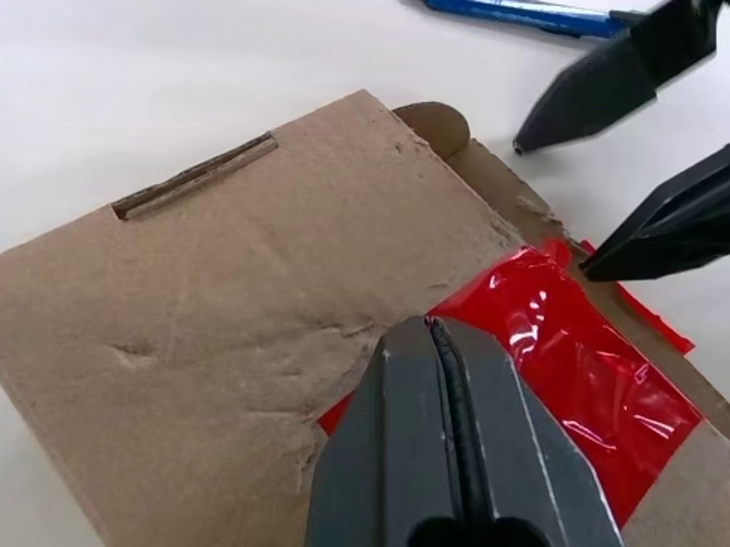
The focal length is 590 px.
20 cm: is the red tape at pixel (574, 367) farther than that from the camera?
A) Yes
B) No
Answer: B)
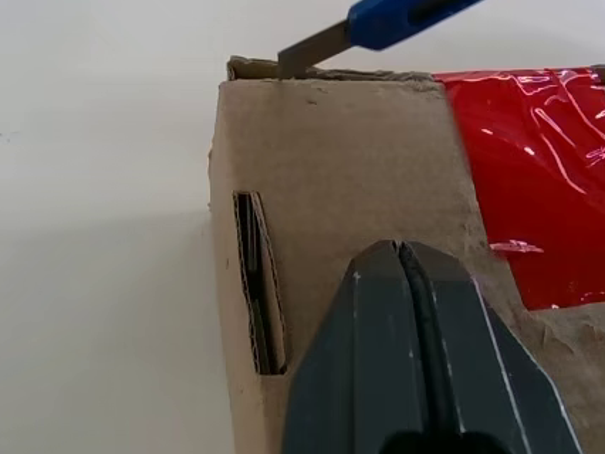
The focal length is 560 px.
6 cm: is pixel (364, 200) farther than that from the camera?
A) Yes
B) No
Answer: A)
